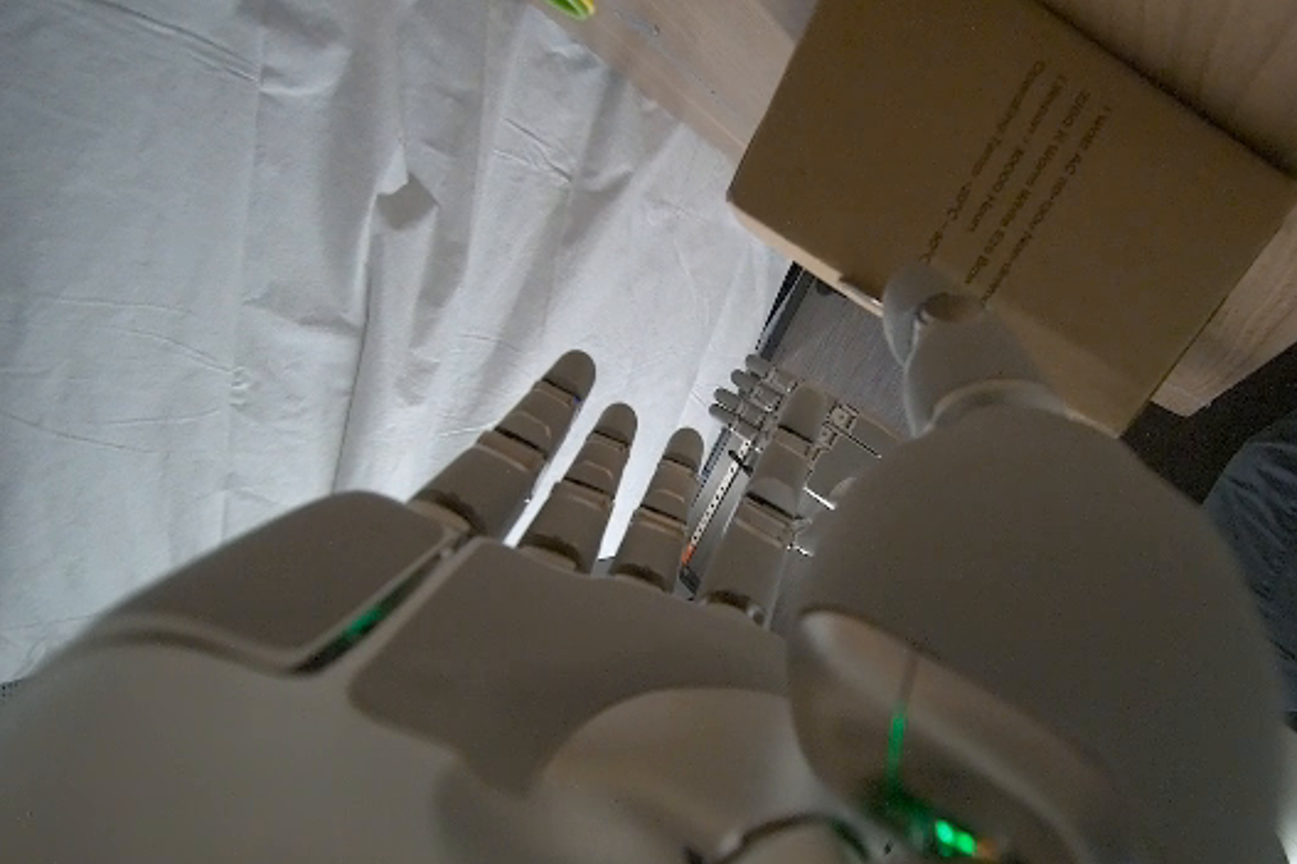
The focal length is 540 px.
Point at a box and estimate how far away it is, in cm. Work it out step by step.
Position in the image: (968, 148)
Edges: (792, 56), (1211, 314)
Apparent span = sqrt((1211 - 792)^2 + (314 - 56)^2) = 492 px
True span: about 15.0 cm
Depth = focal length * true span / apparent span = 540 * 15.0 / 492 = 16.5 cm
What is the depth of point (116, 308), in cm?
52.0
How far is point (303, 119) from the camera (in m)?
0.552
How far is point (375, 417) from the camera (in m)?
0.728
